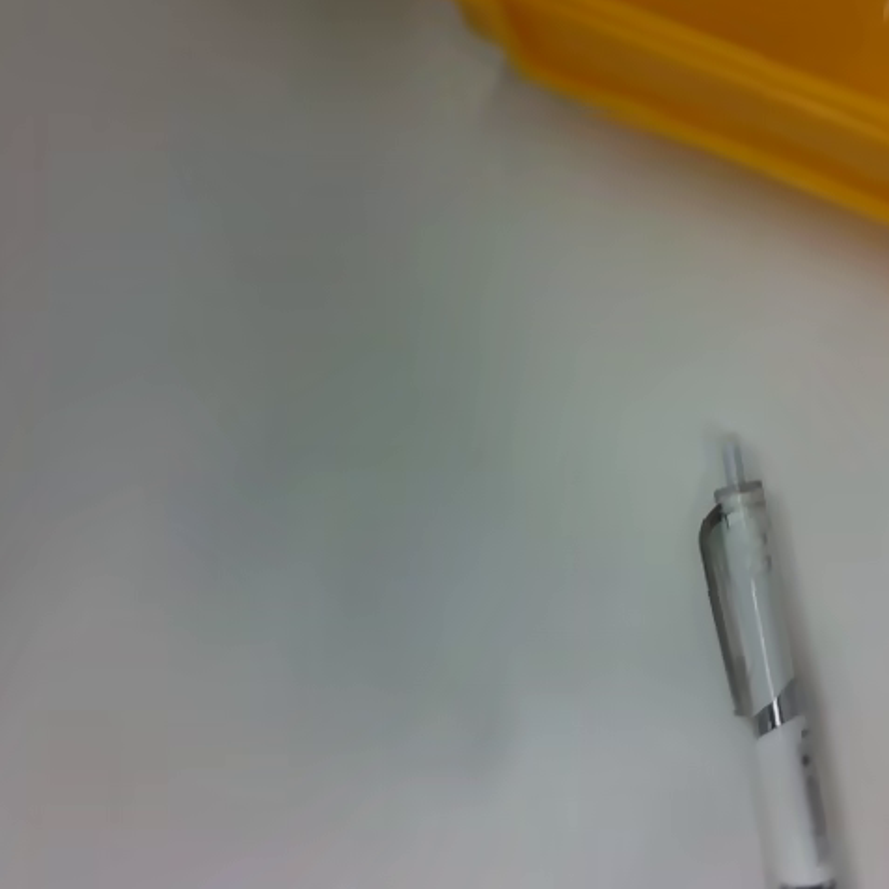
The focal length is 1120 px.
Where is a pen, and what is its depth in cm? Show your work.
Position in the image: (735, 533)
Endpoints: (727, 673), (791, 661)
Apparent span = √((791 − 727)² + (673 − 661)²) = 65 px
True span ≈ 1.4 cm
Distance = focal length × true span / apparent span = 1120 × 1.4 / 65 = 24.1 cm
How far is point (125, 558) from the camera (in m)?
0.271
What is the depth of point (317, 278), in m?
0.273
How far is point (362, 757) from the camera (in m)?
0.258
